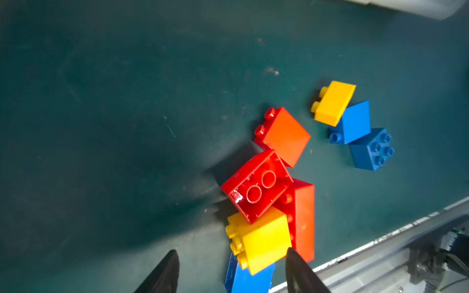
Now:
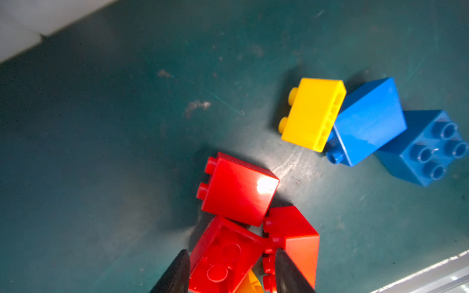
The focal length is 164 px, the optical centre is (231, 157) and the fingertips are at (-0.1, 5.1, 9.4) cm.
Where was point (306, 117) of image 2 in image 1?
[332, 103]
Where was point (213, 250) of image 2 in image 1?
[257, 172]
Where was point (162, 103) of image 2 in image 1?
[252, 58]
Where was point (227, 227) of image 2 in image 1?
[276, 156]
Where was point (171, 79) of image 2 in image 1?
[262, 46]
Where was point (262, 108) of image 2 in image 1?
[303, 91]
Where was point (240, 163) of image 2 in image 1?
[293, 118]
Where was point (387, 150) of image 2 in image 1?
[359, 143]
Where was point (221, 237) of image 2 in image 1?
[267, 163]
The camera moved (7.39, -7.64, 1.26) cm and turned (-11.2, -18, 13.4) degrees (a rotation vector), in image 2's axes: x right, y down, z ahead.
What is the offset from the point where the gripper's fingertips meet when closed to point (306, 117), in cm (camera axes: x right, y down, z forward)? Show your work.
Match in image 1: (332, 103)
Lens distortion: small
Corrected for the turn = (332, 103) rotated by (11.2, 18, -13.4) degrees = (416, -2)
Disparity in y = -2 - 117 = -119 px
Pixels from centre = -2 - 157 = -159 px
Depth = (focal length · move down - pixels from centre · move ahead) / disparity = (164 · (-7.64) - (-159) · 1.26) / (-119) = (-1252.96 - (-200.34)) / (-119) = -1052.62 / (-119) = 8.8 cm
Right of the camera ≈ 4.1 cm
Down from the camera ≈ -2.0 cm
Offset = (right, down, depth) - fingertips = (4.1, -2.0, 8.8) - (-0.1, 5.1, 9.4) = (4.2, -7.1, -0.6) cm
If I closed now, would that point be between the fingertips? no
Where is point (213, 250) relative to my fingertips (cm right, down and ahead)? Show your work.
Match in image 1: (257, 172)
Lens distortion: small
Corrected for the turn = (257, 172) rotated by (11.2, 18, -13.4) degrees = (314, 126)
Disparity in y = 126 - 250 = -124 px
Pixels from centre = 126 - 157 = -31 px
Depth = (focal length · move down - pixels from centre · move ahead) / disparity = (164 · (-7.64) - (-31) · 1.26) / (-124) = (-1252.96 - (-39.06)) / (-124) = -1213.9 / (-124) = 9.8 cm
Right of the camera ≈ -1.1 cm
Down from the camera ≈ 5.1 cm
Offset = (right, down, depth) - fingertips = (-1.1, 5.1, 9.8) - (-0.1, 5.1, 9.4) = (-1.0, 0.0, 0.4) cm
If I closed now, would that point be between the fingertips? yes
